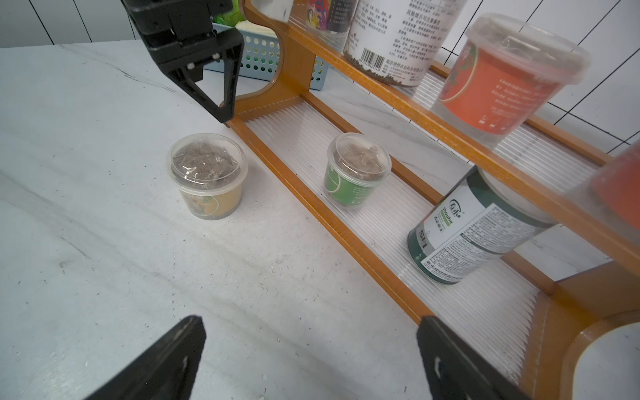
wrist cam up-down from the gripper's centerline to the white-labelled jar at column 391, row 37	11.7 centimeters up.
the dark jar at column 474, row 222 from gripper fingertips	18.1 centimeters.
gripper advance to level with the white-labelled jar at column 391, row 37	15.6 centimeters.
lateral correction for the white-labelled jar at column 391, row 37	6.2 centimeters right.
